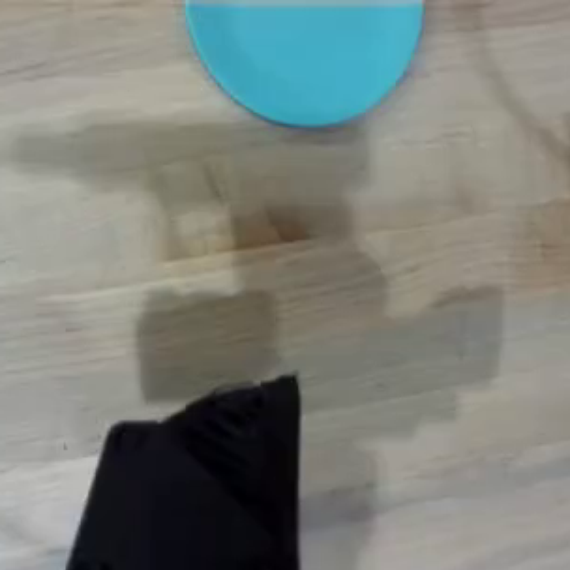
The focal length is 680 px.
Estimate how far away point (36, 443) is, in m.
0.343
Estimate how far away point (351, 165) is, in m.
0.347
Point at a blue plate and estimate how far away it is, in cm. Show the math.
Position in the image: (308, 57)
Opposite edges: (205, 63), (407, 63)
Size in pixels = 407 - 205 = 202 px
Actual size ~ 9.8 cm
Depth = focal length * actual size / size in pixels = 680 * 9.8 / 202 = 33.0 cm
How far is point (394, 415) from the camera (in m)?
0.375
